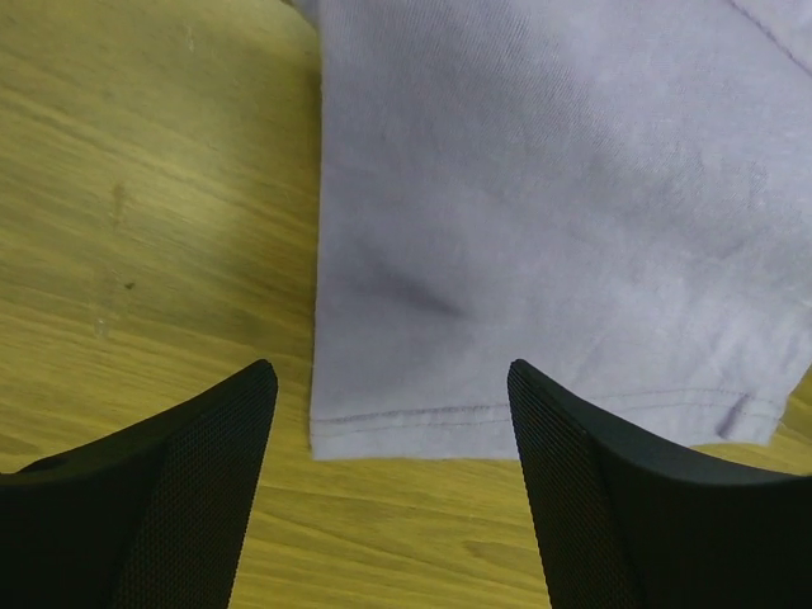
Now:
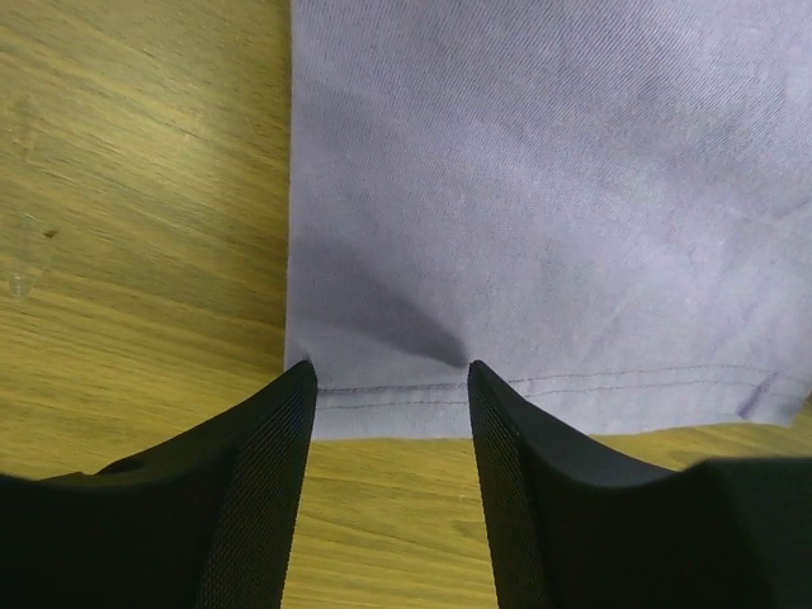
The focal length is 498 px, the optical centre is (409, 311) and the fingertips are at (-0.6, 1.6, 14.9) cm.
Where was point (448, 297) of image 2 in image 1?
[450, 332]
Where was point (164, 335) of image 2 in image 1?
[212, 368]
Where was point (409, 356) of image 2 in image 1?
[419, 383]
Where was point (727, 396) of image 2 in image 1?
[706, 417]
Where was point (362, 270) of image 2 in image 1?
[375, 310]
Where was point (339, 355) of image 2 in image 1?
[357, 384]
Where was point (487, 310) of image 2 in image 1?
[484, 342]
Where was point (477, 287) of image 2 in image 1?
[474, 323]
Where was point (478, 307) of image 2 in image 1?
[477, 340]
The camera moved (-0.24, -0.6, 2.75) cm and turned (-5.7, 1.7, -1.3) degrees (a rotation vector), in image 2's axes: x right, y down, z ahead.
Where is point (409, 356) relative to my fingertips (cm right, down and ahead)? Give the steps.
In image 1: (419, 383)
Lens distortion: small
With the camera's turn undone = (419, 383) rotated by (5.7, -1.7, 1.3) degrees = (403, 333)
Disparity in y = 333 − 356 = -23 px
Pixels from centre = 333 − 311 = 22 px
Depth = (focal length × move down − pixels from centre × move ahead) / disparity = (498 × (-0.6) − 22 × 2.75) / (-23) = (-298.8 − 60.5) / (-23) = -359.3 / (-23) = 15.6 cm
Right of the camera = (x − centre x) × depth / focal length = (409 − 409) × 15.6 / 498 = 0.0 cm
Down from the camera = (y − centre y) × depth / focal length = (356 − 311) × 15.6 / 498 = 1.4 cm
Offset = (right, down, depth) − fingertips = (0.0, 1.4, 15.6) − (-0.6, 1.6, 14.9) = (0.6, -0.2, 0.7) cm
Between the fingers? maybe
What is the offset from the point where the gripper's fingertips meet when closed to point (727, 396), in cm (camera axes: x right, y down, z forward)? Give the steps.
In image 1: (706, 417)
Lens distortion: small
With the camera's turn undone = (706, 417) rotated by (5.7, -1.7, 1.3) degrees = (680, 371)
Disparity in x = 680 − 727 = -47 px
Pixels from centre = 680 − 409 = 271 px
Depth = (focal length × move right − pixels from centre × move ahead) / disparity = (498 × (-0.24) − 271 × 2.75) / (-47) = (-119.52 − 745.25) / (-47) = -864.77 / (-47) = 18.4 cm
Right of the camera ≈ 11.9 cm
Down from the camera ≈ 3.2 cm
Offset = (right, down, depth) − fingertips = (11.9, 3.2, 18.4) − (-0.6, 1.6, 14.9) = (12.5, 1.6, 3.5) cm
Between the fingers? no
